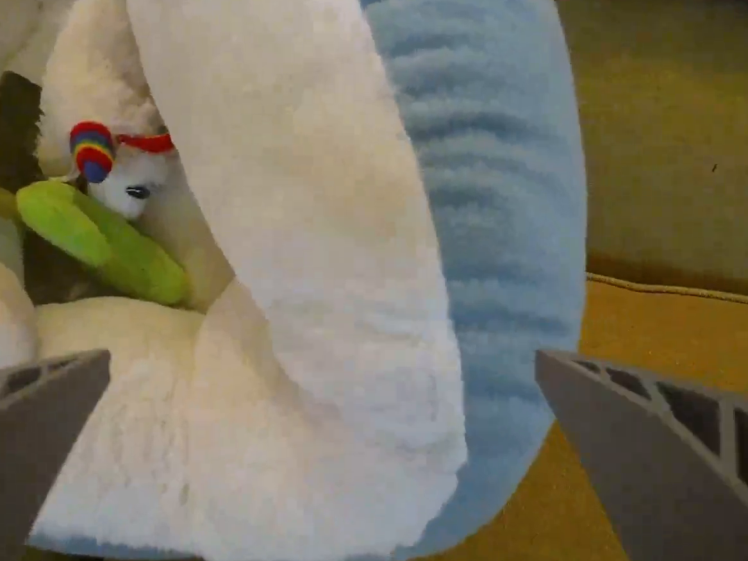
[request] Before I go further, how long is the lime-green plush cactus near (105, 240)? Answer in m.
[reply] 0.108
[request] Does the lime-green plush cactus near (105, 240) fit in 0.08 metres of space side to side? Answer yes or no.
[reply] Yes.
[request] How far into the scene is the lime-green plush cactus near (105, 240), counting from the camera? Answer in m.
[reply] 0.326
